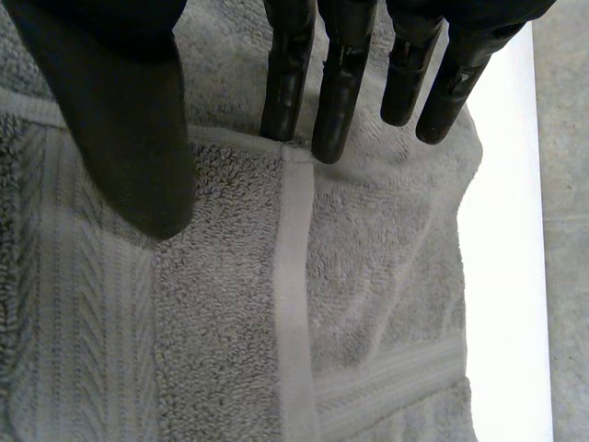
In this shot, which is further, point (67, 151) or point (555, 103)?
point (555, 103)

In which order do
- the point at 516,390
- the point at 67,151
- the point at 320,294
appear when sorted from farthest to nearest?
the point at 516,390 → the point at 320,294 → the point at 67,151

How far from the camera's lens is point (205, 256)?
0.471 ft

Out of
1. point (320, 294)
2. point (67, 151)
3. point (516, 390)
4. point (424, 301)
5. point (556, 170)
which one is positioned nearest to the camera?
point (67, 151)

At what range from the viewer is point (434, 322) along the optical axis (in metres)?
0.265

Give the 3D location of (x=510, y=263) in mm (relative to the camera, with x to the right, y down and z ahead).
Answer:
(263, 55, 431)

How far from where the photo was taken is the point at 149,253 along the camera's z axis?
132 mm

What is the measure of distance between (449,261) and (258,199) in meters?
0.200

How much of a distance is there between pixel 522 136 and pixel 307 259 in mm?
534

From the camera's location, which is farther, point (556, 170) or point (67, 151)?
point (556, 170)

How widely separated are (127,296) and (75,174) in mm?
45

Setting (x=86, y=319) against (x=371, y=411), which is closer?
(x=86, y=319)

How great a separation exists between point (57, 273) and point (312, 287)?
10.5 centimetres

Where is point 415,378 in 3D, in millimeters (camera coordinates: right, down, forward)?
(83, 107, 239)

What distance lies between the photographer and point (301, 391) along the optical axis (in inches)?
6.47

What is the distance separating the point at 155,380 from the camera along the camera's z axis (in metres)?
0.127

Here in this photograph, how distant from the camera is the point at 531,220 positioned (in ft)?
1.734

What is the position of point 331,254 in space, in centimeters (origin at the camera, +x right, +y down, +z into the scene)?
(2.1, 1.9, 18.7)

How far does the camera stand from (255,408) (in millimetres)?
148

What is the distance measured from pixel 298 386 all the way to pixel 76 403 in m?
0.088

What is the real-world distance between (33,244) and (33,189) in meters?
0.018

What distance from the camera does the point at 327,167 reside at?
186 mm

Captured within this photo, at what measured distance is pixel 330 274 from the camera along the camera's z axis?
18.6 cm
